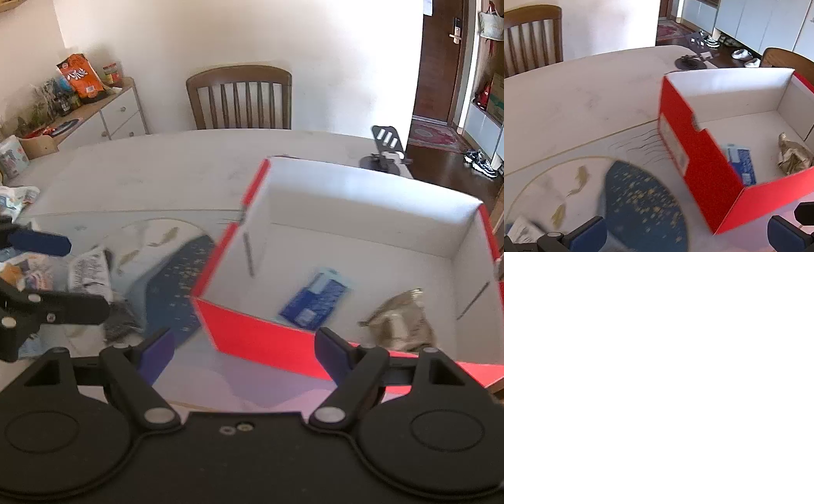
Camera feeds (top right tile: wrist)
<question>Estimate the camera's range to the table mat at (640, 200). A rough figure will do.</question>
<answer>about 33 cm</answer>
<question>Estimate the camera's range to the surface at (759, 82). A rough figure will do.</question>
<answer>about 44 cm</answer>
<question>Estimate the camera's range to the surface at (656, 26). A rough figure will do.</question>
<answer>about 141 cm</answer>
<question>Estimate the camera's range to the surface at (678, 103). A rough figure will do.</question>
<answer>about 33 cm</answer>
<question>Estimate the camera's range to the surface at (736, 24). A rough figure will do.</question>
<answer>about 236 cm</answer>
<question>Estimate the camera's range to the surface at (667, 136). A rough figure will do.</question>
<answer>about 39 cm</answer>
